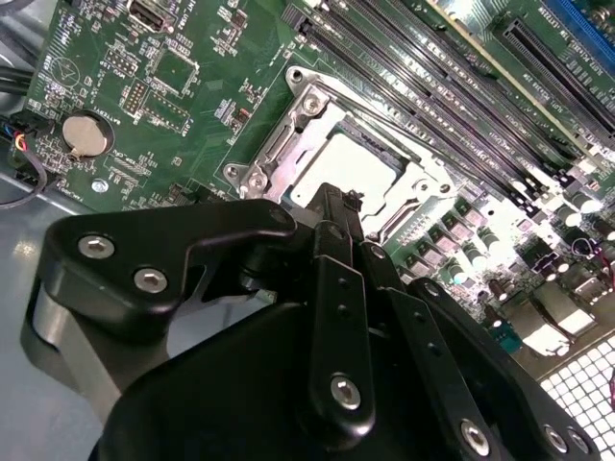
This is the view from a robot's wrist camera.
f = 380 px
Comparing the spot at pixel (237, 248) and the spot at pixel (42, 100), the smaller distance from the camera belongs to the spot at pixel (237, 248).
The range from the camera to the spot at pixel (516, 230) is 212 mm.
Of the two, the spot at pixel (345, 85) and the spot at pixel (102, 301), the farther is the spot at pixel (345, 85).
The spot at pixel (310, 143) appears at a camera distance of 178 mm.
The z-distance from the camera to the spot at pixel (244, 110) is 177 mm.
